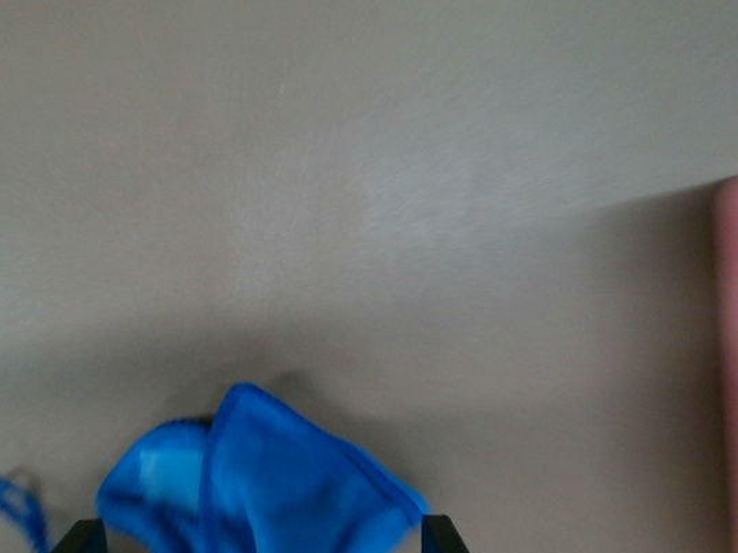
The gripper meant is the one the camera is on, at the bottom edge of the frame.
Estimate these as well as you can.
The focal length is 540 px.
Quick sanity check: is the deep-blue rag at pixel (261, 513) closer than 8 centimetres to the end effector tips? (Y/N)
Y.
